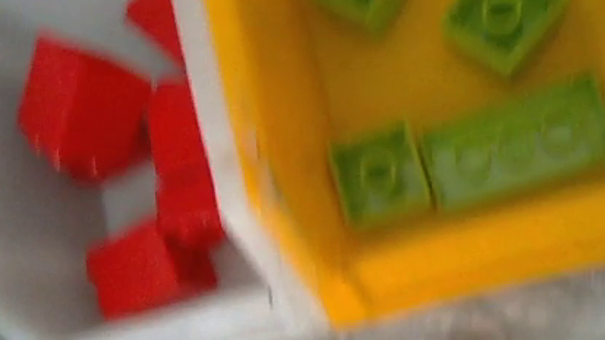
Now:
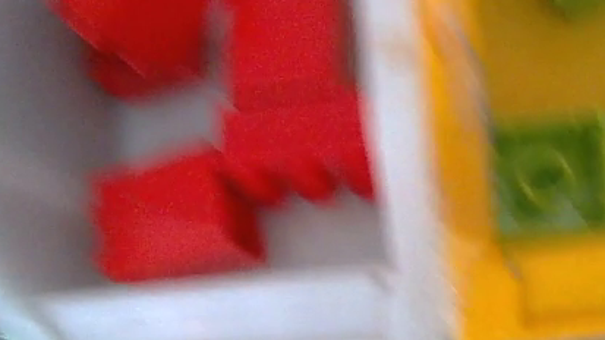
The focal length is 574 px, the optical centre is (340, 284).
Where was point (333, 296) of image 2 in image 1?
[244, 309]
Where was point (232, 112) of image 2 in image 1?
[159, 191]
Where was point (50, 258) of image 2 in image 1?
[65, 313]
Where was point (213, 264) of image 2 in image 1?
[172, 297]
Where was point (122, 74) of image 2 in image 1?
[89, 168]
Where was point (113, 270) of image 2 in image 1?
[108, 313]
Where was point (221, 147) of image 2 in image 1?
[159, 216]
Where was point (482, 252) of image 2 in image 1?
[318, 269]
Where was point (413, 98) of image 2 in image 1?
[239, 191]
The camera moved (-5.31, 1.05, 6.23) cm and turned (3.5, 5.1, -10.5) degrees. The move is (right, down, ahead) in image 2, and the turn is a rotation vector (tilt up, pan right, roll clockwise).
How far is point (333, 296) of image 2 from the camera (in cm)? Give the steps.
In image 1: (244, 309)
Lens distortion: small
With the camera's turn undone = (244, 309) rotated by (-3.5, -5.1, 10.5) degrees = (184, 322)
Disparity in x = 184 - 333 = -149 px
Pixels from centre = 184 - 340 = -156 px
Depth = (focal length * move right - pixels from centre * move ahead) / disparity = (574 * (-5.31) - (-156) * 6.23) / (-149) = (-3047.94 - (-971.88)) / (-149) = -2076.06 / (-149) = 13.9 cm
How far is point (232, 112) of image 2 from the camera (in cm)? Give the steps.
In image 1: (159, 191)
Lens distortion: small
With the camera's turn undone = (159, 191) rotated by (-3.5, -5.1, 10.5) degrees = (121, 187)
Disparity in x = 121 - 232 = -111 px
Pixels from centre = 121 - 340 = -219 px
Depth = (focal length * move right - pixels from centre * move ahead) / disparity = (574 * (-5.31) - (-219) * 6.23) / (-111) = (-3047.94 - (-1364.37)) / (-111) = -1683.57 / (-111) = 15.2 cm
